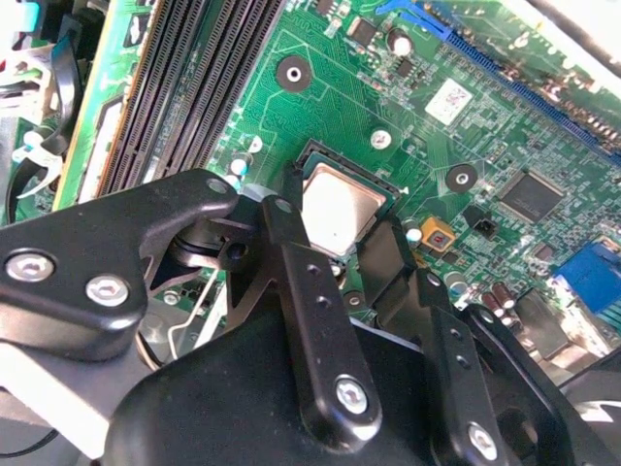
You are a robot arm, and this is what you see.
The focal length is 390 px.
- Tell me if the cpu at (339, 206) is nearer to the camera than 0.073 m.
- no
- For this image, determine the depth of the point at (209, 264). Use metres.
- 0.108 m
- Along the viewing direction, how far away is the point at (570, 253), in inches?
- 6.6 in
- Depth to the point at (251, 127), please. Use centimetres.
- 14.1 cm
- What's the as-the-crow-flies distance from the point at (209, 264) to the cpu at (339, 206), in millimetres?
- 61 mm
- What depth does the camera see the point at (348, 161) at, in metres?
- 0.146 m
